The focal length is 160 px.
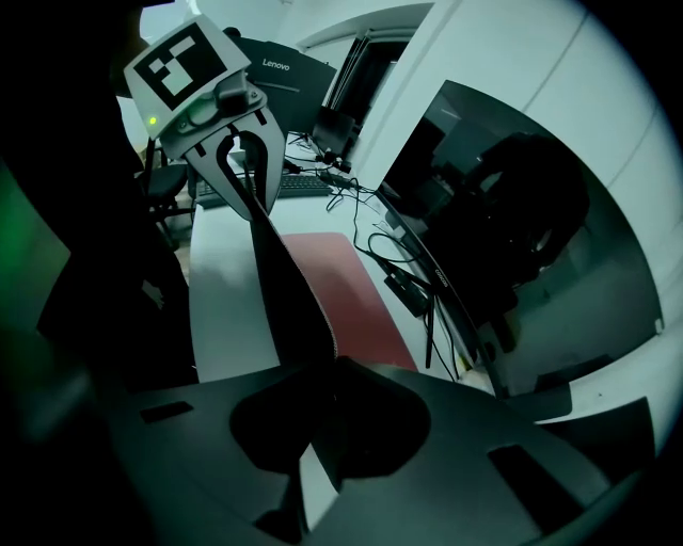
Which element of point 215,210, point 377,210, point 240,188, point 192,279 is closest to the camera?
point 240,188

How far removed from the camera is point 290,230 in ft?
1.243

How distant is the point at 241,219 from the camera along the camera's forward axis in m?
0.344

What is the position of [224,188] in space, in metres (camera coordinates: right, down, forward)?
(-0.116, -0.088, 0.132)

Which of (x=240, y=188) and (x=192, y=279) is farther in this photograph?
(x=192, y=279)

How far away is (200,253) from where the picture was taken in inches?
10.29

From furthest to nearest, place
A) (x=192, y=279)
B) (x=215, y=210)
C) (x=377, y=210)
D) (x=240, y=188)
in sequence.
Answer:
(x=377, y=210) → (x=215, y=210) → (x=192, y=279) → (x=240, y=188)

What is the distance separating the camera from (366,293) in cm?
34.6

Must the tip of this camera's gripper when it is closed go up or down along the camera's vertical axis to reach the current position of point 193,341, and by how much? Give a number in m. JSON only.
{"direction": "down", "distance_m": 0.049}

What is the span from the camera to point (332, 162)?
0.686 metres

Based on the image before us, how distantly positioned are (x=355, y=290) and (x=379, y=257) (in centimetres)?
13.9

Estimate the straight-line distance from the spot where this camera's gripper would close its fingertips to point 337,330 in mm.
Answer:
178

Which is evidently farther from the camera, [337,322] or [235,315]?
[337,322]

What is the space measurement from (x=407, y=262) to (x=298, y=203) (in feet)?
1.237

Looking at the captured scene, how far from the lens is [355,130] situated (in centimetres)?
64.5

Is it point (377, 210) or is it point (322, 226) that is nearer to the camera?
point (322, 226)

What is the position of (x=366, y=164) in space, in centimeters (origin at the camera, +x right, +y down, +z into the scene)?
(13.8, -54.5, 69.8)

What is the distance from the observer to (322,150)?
0.801m

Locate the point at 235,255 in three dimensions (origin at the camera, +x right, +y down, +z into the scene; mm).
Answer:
(-206, -39, 289)

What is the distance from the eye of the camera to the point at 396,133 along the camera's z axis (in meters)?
0.522

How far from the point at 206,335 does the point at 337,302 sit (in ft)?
0.768

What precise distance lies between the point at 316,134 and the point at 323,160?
0.371 metres

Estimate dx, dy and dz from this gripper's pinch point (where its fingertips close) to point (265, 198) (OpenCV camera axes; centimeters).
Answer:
(-7.4, -13.7, 5.2)

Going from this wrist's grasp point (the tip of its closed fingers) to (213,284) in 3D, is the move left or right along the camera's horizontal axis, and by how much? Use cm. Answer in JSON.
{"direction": "left", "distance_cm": 21.5}

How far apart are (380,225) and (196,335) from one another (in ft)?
1.851

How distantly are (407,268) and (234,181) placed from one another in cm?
45.4

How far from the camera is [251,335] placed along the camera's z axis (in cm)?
22.7
